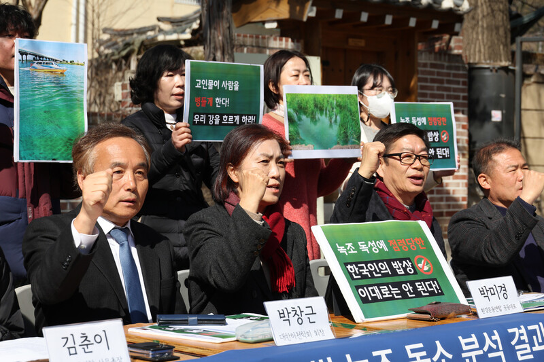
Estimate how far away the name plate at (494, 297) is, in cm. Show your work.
Edge pixels: (473, 300), (518, 293)
Physical size ≈ 16.1 cm
Size in the image = sqrt((518 - 473)^2 + (300 - 293)^2) = 46 px
Focal length ≈ 700 px
Depth = focal length * physical size / size in the image = 700 * 16.1 / 46 = 245.0 cm
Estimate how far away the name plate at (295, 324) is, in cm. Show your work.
Edge pixels: (270, 324), (328, 316)
Physical size ≈ 16.7 cm
Size in the image = sqrt((328 - 270)^2 + (324 - 316)^2) = 59 px
Depth = focal length * physical size / size in the image = 700 * 16.7 / 59 = 198.1 cm
